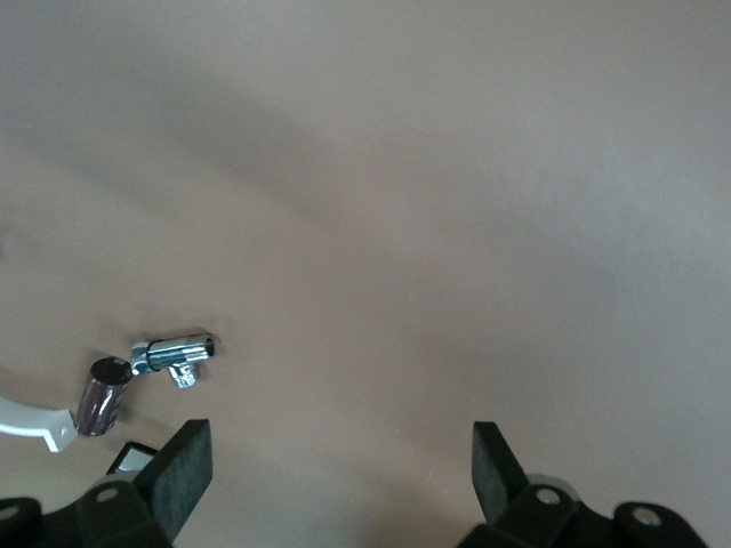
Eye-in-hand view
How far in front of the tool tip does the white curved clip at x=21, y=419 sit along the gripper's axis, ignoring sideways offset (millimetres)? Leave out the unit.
196

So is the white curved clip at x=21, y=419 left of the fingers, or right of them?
left

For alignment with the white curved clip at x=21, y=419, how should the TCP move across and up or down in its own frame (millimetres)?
280 to the left and 73 down

